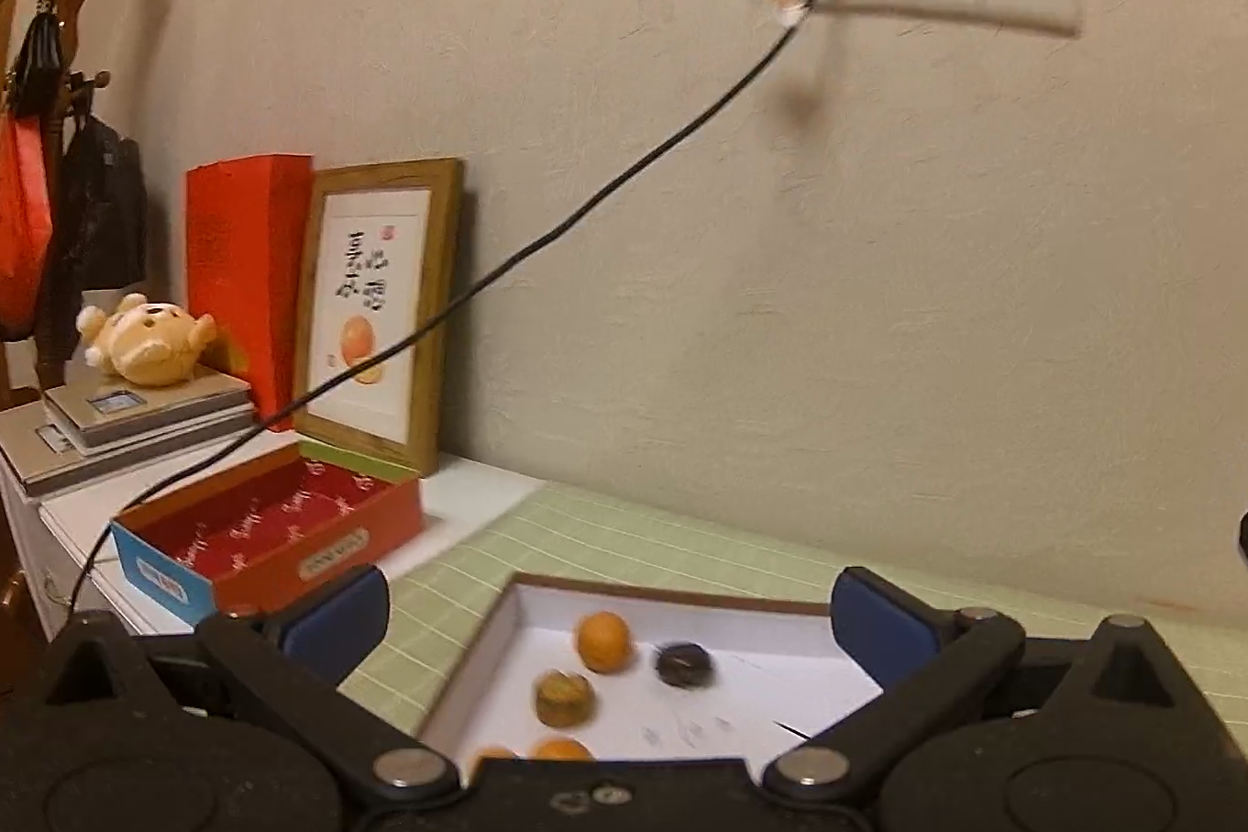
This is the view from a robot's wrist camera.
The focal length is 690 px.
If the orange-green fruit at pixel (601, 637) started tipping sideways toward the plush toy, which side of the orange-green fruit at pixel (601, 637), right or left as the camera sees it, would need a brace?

left

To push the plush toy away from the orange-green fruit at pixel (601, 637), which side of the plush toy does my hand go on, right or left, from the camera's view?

right

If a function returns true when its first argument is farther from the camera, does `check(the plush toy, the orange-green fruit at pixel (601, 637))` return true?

yes

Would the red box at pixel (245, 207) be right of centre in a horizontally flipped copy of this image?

yes

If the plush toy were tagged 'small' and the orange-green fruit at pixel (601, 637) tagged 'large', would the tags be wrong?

yes

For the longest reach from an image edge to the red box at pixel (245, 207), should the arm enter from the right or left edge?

right

